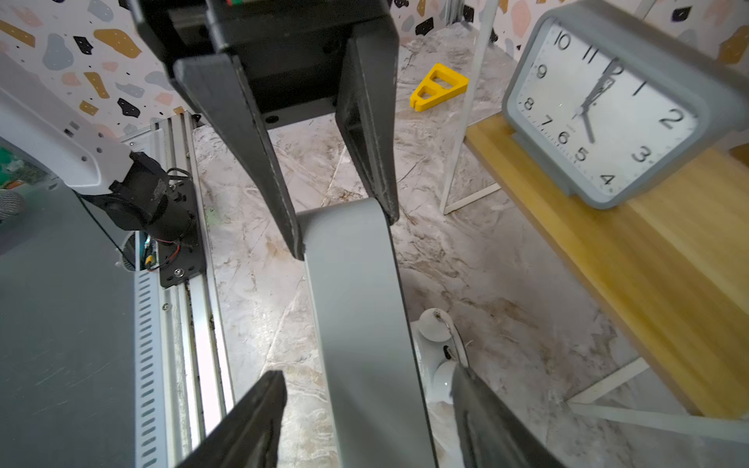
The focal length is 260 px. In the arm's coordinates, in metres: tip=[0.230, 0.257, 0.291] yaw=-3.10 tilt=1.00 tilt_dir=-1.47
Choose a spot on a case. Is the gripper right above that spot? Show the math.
Case: pixel (356, 308)
Going straight down, the gripper lands at: (374, 384)
Error right in the image ≈ -0.008 m
Error up in the image ≈ 0.027 m
Image right, in the arm's axes = (cos(yaw), sin(yaw)) = (cos(-3.10), sin(-3.10)) = (-0.999, -0.042)
Image up, in the arm's axes = (-sin(yaw), cos(yaw)) = (0.042, -0.999)
Move = error right × image right + error up × image up = -0.008 × (-0.999, -0.042) + 0.027 × (0.042, -0.999) = (0.009, -0.027) m
Goal = tip + move = (0.230, 0.257) + (0.009, -0.027) = (0.239, 0.230) m
Distance to move = √(0.009² + (-0.027)²) = 0.028 m
Lined up (within 0.02 m)? 0.028 ≥ 0.02, so no
